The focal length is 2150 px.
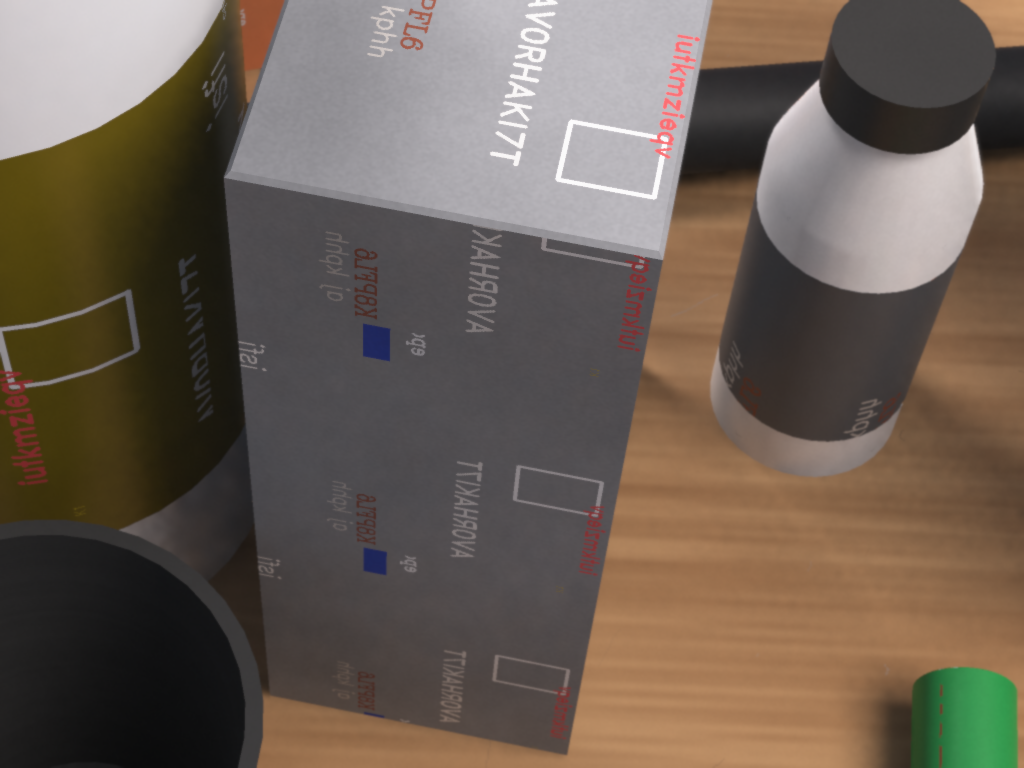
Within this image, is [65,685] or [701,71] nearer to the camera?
[65,685]

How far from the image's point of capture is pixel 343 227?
0.302 metres

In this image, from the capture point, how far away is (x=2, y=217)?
1.073ft

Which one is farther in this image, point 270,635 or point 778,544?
point 778,544

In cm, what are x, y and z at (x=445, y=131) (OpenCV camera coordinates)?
(-0.9, -3.6, 30.4)

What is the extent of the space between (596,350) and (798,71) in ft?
0.694

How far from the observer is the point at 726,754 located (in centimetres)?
43.9

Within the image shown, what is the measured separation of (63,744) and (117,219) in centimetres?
12.8

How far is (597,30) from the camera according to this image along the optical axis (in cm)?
31.6

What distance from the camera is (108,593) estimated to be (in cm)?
38.3

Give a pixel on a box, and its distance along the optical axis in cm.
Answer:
(449, 338), 32.0 cm

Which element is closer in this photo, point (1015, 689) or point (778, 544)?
point (1015, 689)

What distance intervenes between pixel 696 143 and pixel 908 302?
0.314 feet

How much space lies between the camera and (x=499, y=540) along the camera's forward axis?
1.206 feet

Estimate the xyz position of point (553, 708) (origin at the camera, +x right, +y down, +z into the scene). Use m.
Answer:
(0.008, 0.063, 0.419)

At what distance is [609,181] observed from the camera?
0.300 m

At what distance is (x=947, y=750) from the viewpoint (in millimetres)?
421

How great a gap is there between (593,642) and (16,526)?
13.3 cm
